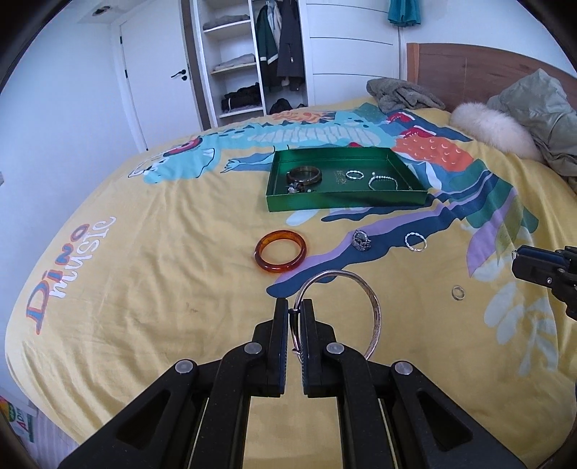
Input: The green tray at (x=346, y=202) and the grey garment at (x=400, y=94): distance (centimeters)?
Output: approx. 73.8 cm
Input: Which is farther out, the open wardrobe at (x=252, y=58) or the silver brooch at (x=361, y=240)?
Output: the open wardrobe
Input: How much farther into the scene does the grey garment at (x=400, y=94) lie than the green tray at (x=346, y=202) (centimeters)?
Output: approx. 32.2 cm
Input: Distance from camera: which is greater, point (x=243, y=258) or point (x=207, y=145)?
Output: point (x=207, y=145)
Input: Which object has the greater depth, point (x=253, y=136) or point (x=478, y=193)?
Output: point (x=253, y=136)
Input: Depth-wise, point (x=290, y=268) or point (x=226, y=101): which comes first?
Output: point (x=290, y=268)
